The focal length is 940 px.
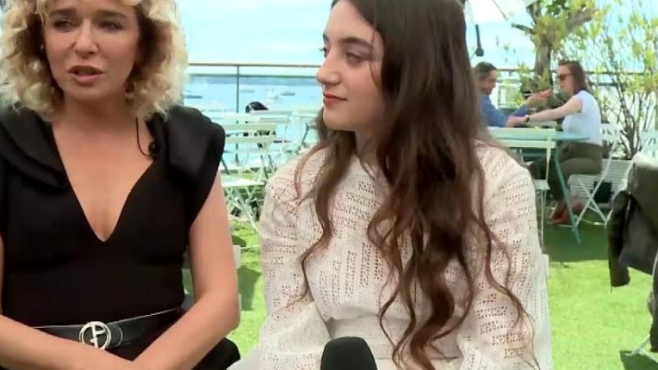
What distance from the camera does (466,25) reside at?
5.33 feet

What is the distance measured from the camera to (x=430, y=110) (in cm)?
158

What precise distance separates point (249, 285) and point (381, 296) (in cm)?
407

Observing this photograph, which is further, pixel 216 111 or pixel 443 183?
pixel 216 111

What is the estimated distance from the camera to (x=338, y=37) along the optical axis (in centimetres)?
155

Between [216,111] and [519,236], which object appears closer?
[519,236]

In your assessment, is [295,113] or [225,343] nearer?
[225,343]

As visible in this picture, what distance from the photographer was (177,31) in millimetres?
1857

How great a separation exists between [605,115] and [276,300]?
29.6 feet

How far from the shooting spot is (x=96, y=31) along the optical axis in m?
1.70

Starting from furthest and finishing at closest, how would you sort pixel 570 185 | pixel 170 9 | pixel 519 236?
pixel 570 185, pixel 170 9, pixel 519 236

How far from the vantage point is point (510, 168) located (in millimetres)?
1595

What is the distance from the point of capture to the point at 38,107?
1.75 meters

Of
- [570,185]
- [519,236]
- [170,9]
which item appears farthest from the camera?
[570,185]

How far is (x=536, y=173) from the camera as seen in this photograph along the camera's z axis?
7952 mm

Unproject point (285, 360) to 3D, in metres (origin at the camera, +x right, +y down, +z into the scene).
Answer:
(-0.07, 0.28, 1.51)

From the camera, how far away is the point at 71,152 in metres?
1.73

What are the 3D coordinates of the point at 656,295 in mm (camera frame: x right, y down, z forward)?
(1268, 430, 3757)

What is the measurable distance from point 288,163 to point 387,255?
309 millimetres

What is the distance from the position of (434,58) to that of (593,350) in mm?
3235

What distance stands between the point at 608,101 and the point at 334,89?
9.08 meters

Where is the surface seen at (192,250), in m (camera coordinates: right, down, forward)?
(-0.26, 0.13, 1.81)

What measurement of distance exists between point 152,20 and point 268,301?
1.92 ft
